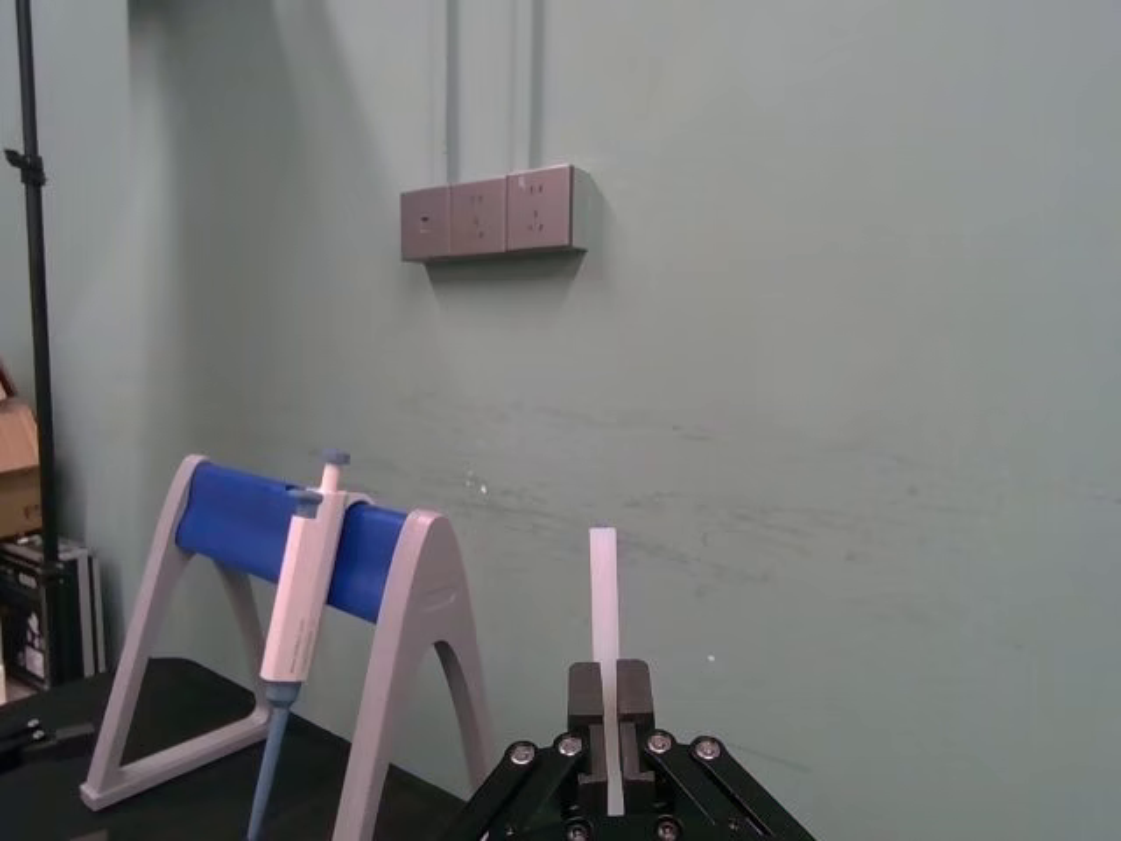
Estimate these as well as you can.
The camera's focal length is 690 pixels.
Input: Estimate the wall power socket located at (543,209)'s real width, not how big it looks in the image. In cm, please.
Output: I'd estimate 8.3 cm.
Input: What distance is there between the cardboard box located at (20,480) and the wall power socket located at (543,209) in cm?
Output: 143.4 cm
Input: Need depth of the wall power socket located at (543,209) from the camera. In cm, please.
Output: 74.7 cm.
